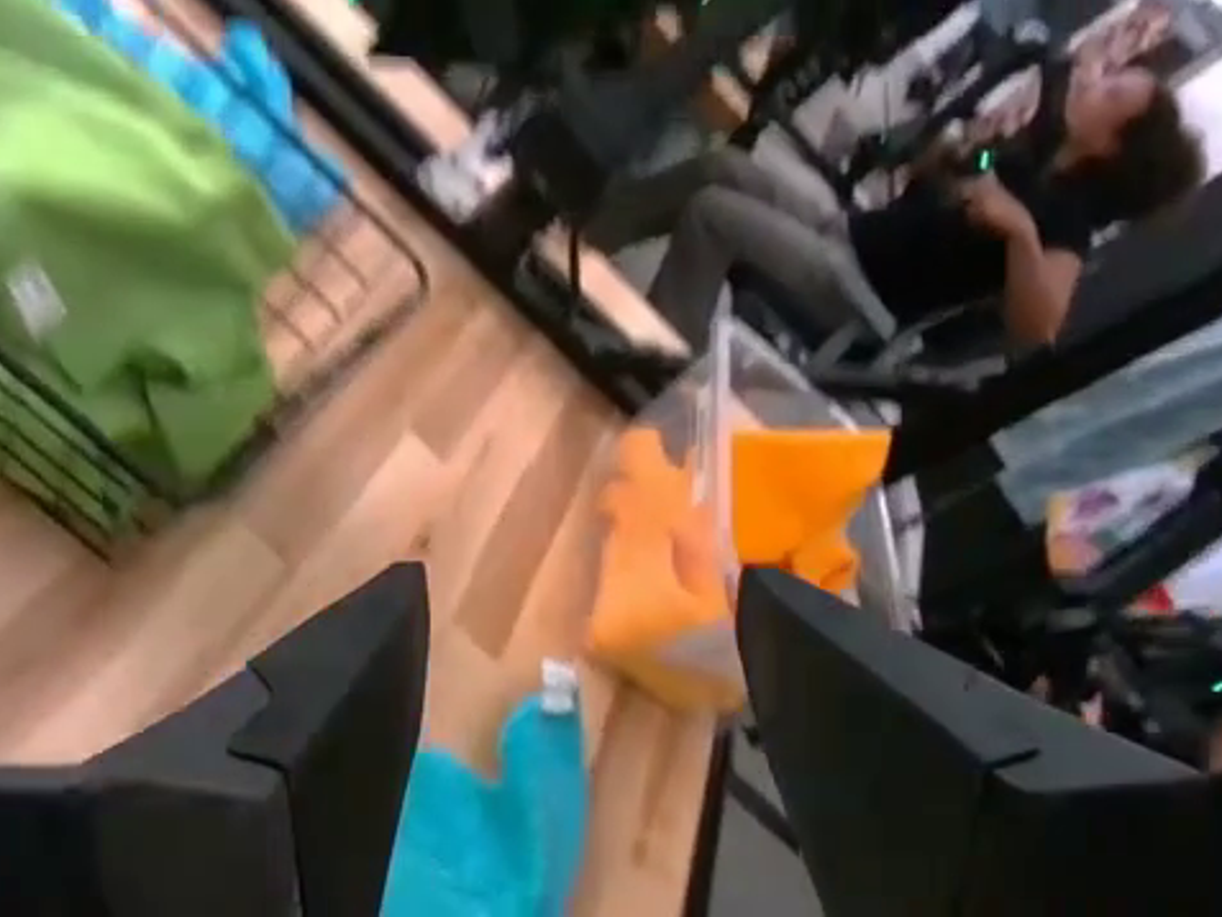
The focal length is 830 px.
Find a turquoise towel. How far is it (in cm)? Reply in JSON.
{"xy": [252, 111], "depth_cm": 59.2}
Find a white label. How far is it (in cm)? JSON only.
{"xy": [37, 300], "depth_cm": 33.7}
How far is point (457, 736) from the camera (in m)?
0.476
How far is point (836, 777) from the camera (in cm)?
8.0
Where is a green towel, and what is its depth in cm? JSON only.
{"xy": [26, 165], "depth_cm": 33.8}
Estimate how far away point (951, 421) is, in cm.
66.3
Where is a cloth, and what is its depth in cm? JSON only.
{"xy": [493, 836], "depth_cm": 43.5}
